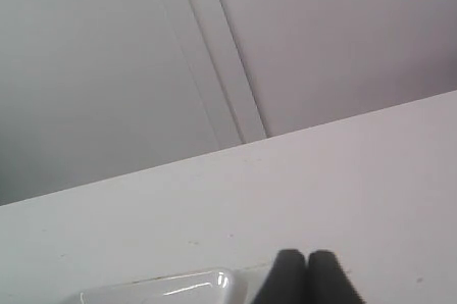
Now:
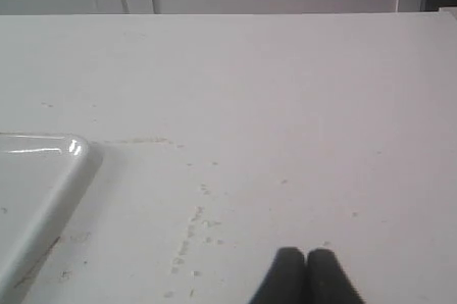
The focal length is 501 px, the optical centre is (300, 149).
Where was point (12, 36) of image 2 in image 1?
[156, 187]
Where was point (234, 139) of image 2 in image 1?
[360, 243]
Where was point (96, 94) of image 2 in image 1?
[231, 224]
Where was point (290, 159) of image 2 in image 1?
[419, 254]
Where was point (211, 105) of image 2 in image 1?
[332, 213]
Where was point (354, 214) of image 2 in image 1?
out of view
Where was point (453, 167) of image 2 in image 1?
out of view
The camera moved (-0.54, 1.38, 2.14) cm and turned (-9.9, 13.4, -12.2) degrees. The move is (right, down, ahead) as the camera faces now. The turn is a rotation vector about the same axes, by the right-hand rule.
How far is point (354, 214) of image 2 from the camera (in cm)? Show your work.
In image 1: out of view, so can't triangulate
Depth by eye: about 37.6 cm
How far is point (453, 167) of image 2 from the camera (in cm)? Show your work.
In image 1: out of view, so can't triangulate
Depth by eye: about 42.2 cm
